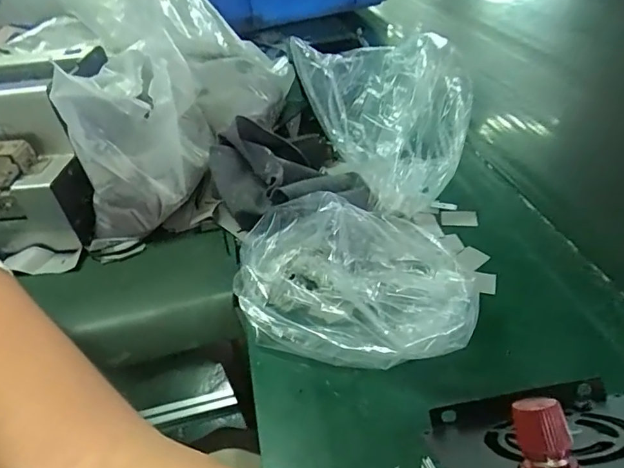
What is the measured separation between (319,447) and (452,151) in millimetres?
282

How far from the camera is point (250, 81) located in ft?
1.913

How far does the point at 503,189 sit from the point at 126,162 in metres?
0.374

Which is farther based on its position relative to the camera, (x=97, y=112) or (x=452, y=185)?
(x=452, y=185)

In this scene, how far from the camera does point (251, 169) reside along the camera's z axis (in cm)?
46.5

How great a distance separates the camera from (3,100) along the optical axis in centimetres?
42.8

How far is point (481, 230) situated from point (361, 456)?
0.778 ft

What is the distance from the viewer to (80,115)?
1.283ft

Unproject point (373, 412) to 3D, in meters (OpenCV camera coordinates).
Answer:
(0.040, 0.116, 0.299)

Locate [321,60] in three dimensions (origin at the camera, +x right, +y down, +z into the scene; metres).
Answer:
(0.008, -0.164, 0.434)

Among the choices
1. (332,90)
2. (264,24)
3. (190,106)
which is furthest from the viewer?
(264,24)

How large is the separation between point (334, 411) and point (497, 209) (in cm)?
26.4

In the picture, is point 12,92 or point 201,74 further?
point 201,74

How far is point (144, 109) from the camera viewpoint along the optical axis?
40.5 centimetres

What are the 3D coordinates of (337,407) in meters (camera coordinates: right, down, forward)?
(0.017, 0.115, 0.306)

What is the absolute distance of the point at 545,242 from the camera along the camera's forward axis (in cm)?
40.8

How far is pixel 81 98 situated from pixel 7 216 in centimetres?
14.3

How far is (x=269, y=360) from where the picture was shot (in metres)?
0.339

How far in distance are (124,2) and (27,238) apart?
284 millimetres

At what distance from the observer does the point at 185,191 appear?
0.465m

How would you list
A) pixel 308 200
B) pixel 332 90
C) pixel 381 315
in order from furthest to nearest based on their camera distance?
pixel 332 90 > pixel 308 200 > pixel 381 315

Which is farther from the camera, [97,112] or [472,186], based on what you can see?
[472,186]

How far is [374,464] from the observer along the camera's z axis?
274mm
